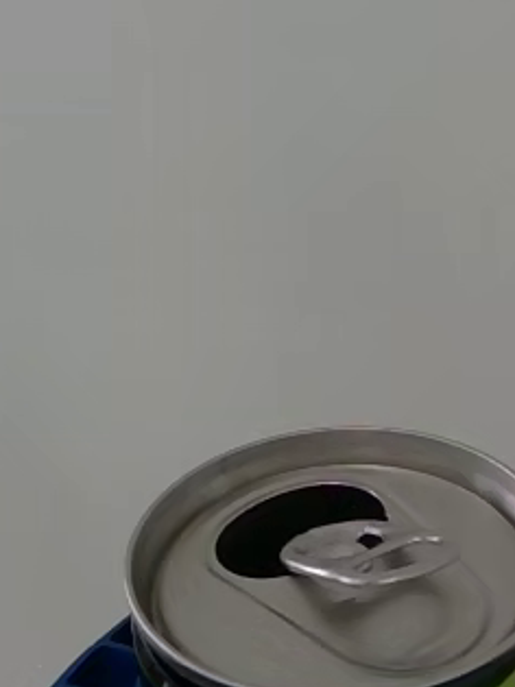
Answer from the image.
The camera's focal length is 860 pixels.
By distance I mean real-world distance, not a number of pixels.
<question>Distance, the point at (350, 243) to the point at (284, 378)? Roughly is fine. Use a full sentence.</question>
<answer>A straight line from the point at (350, 243) to the point at (284, 378) would be 0.05 m long.</answer>
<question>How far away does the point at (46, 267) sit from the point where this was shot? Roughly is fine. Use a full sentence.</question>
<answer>The camera sees the point at (46, 267) at a depth of 0.30 m.</answer>
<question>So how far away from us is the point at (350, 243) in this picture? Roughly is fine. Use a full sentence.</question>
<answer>By my estimate, the point at (350, 243) is 0.23 m from the camera.</answer>
